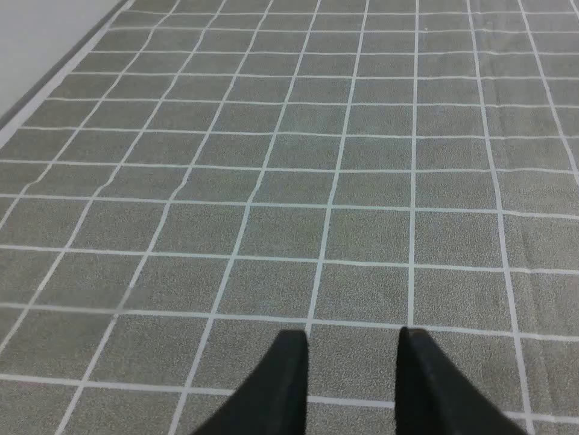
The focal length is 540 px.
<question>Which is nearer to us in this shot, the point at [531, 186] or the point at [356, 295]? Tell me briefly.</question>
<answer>The point at [356, 295] is closer.</answer>
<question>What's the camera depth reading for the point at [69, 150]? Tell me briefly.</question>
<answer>Estimated at 39.3 cm.</answer>
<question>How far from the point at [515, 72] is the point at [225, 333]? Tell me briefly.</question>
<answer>That's roughly 30.5 cm.</answer>
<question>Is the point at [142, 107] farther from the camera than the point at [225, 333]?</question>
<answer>yes</answer>
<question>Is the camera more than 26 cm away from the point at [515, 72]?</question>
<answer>yes</answer>
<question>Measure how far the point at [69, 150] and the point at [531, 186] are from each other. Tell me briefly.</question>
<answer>Close to 30.7 cm.</answer>
